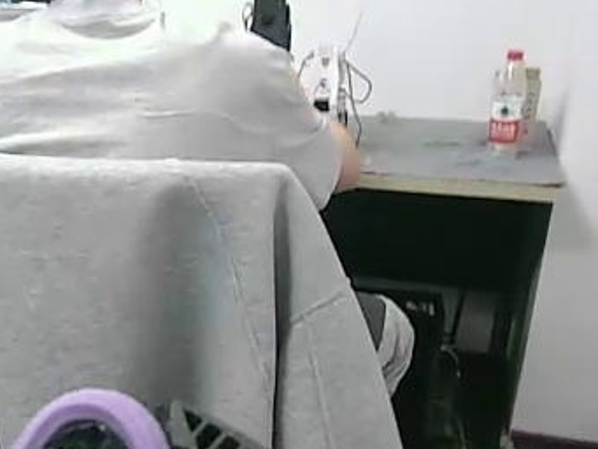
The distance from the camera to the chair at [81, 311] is 0.63 m.
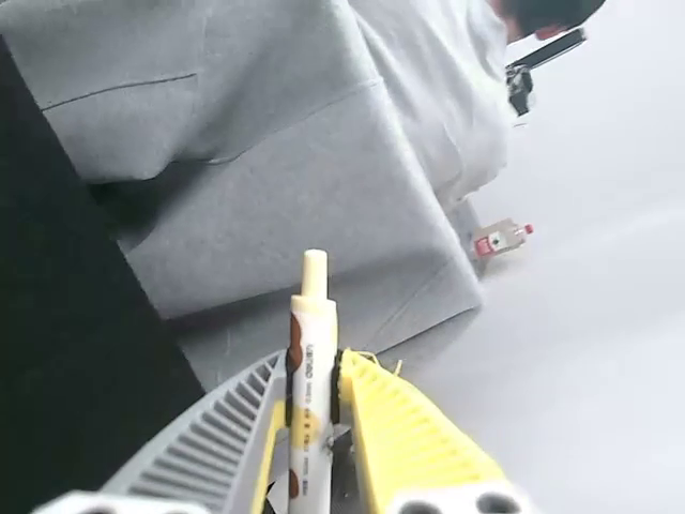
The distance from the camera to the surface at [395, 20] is 0.62 m.
